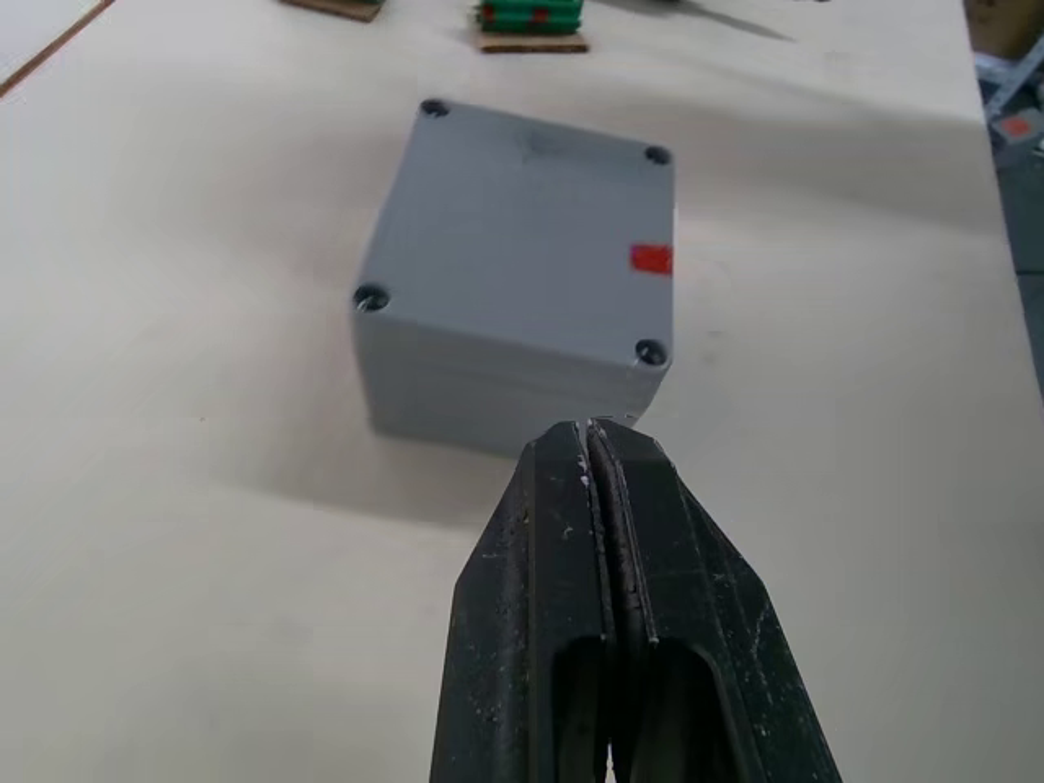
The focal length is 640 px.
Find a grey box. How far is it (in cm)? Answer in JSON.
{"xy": [513, 294], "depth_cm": 14.3}
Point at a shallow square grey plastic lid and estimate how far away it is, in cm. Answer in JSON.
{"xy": [513, 221], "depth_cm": 15.4}
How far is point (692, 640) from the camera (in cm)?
5.7
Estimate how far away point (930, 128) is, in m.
0.30
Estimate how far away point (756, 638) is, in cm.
6.1
